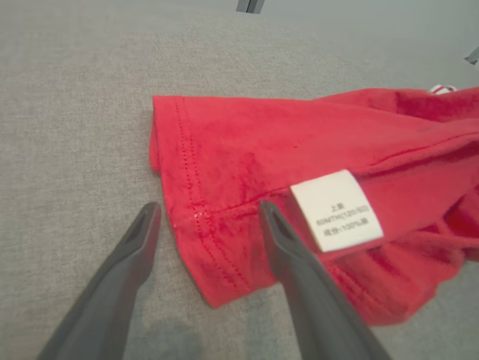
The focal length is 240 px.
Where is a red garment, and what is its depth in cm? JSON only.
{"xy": [435, 150], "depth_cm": 12.1}
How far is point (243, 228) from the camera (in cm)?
11.7
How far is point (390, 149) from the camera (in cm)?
12.1
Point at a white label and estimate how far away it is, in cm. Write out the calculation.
Pixel: (333, 201)
Edge pixels: (321, 177), (354, 245)
Size in the image = √((354 − 321)² + (245 − 177)²) = 76 px
Real size ≈ 3.1 cm
Distance = focal length × real size / size in the image = 240 × 3.1 / 76 = 9.8 cm
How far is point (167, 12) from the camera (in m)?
0.25
